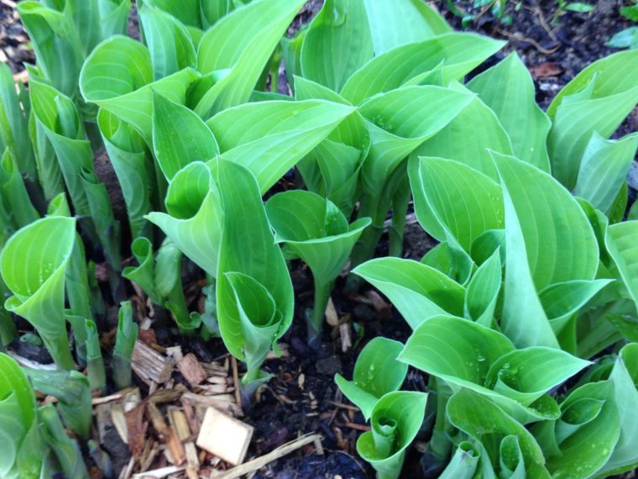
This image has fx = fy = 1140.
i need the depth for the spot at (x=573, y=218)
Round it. 65 centimeters.
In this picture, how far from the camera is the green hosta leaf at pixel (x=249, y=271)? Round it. 70 centimeters.
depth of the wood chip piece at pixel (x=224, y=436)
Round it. 79 centimeters.
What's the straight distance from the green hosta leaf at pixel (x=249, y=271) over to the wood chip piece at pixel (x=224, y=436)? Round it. 15 centimeters.
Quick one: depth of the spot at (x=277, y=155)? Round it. 66 centimeters.
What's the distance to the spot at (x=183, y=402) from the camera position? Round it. 81 centimeters.
